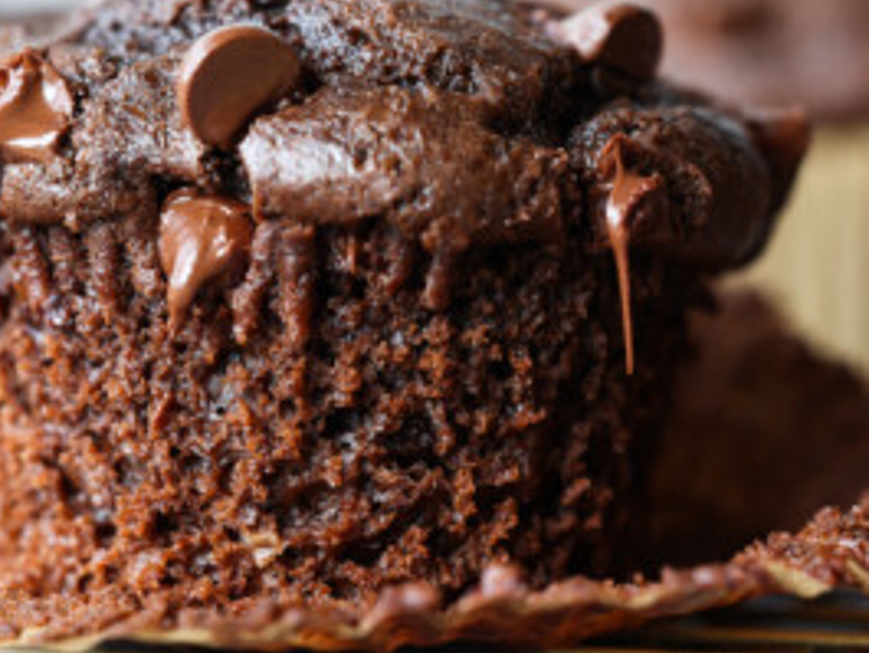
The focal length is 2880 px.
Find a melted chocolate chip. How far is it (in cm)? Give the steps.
Pixel: (621, 224)
Endpoints: (618, 136), (627, 375)
Size in the image = √((627 - 618)² + (375 - 136)²) = 239 px
Actual size ≈ 1.9 cm
Depth = focal length · actual size / size in the image = 2880 · 1.9 / 239 = 22.9 cm
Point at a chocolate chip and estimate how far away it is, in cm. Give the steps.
Pixel: (201, 244)
Endpoints: (172, 326), (221, 198)
Size in the image = √((221 - 172)² + (326 - 198)²) = 137 px
Actual size ≈ 1.1 cm
Depth = focal length · actual size / size in the image = 2880 · 1.1 / 137 = 23.1 cm
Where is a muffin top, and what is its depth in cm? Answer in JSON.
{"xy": [336, 119], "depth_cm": 22.4}
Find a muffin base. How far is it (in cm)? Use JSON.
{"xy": [306, 411], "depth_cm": 23.2}
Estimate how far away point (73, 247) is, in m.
0.236
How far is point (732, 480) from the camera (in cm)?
28.8
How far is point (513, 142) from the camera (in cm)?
22.5
